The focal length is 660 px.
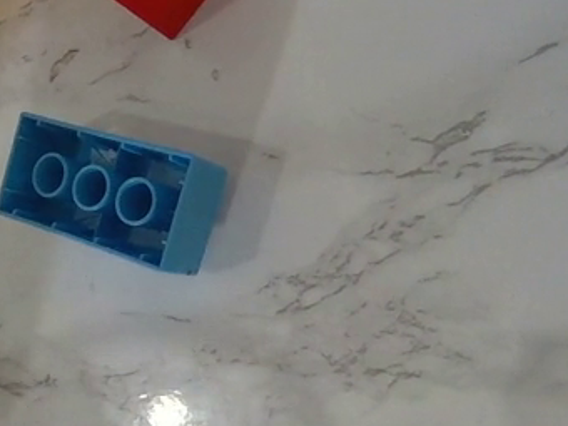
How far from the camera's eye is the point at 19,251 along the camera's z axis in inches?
8.54

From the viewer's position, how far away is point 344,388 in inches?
6.65

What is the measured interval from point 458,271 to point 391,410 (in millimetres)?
38

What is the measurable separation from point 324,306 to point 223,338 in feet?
0.10

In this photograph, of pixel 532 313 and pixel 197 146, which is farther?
pixel 197 146

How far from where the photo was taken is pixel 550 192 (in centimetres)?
15.8

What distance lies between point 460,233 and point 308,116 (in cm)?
5.2

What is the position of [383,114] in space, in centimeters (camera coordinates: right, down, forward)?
(2.5, -2.5, 17.6)

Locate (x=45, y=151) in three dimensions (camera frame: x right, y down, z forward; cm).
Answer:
(-7.2, -1.9, 19.6)

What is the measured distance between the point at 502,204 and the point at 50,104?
146 millimetres

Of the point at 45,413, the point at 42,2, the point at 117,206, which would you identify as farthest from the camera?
the point at 42,2

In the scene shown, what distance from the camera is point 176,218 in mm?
166

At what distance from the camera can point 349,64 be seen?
18.2 cm

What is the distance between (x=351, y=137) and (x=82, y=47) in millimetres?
99

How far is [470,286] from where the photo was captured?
16.2 centimetres

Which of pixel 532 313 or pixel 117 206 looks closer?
pixel 532 313

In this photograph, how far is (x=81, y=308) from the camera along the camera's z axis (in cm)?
20.4

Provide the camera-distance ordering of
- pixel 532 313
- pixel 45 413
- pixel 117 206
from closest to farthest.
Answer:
pixel 532 313 < pixel 117 206 < pixel 45 413

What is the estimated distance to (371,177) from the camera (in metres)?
0.17

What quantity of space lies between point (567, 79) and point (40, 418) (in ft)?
0.59

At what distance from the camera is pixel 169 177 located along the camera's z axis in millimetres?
187

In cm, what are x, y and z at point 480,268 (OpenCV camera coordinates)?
(4.7, 1.4, 16.1)

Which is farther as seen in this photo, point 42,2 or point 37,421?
point 42,2
